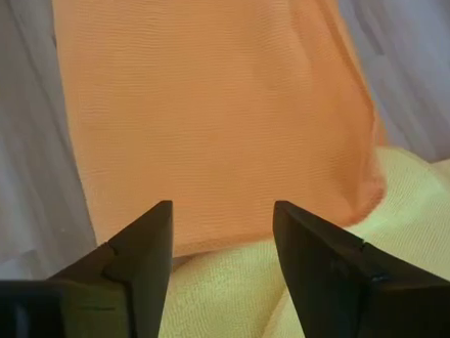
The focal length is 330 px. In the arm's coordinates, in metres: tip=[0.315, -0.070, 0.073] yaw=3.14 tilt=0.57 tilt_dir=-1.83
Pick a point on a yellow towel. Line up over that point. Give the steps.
Yellow towel: pixel (437, 224)
Going straight down, the gripper lands at: (188, 215)
Gap right in the image ≈ 0.157 m
Gap up in the image ≈ -0.006 m
Image right, in the arm's axes = (cos(yaw), sin(yaw)) = (cos(3.14), sin(3.14)) = (-1.000, 0.002)
Image up, in the arm's axes = (-sin(yaw), cos(yaw)) = (-0.002, -1.000)
Move = gap right * image right + gap up * image up = 0.157 * (-1.000, 0.002) + (-0.006) * (-0.002, -1.000) = (-0.157, 0.006) m
Target = tip + move = (0.315, -0.070) + (-0.157, 0.006) = (0.158, -0.064) m
Length of the move = sqrt((-0.157)^2 + 0.006^2) = 0.157 m
Lined up before moving (within 0.02 m)? 0.157 >= 0.02, so no
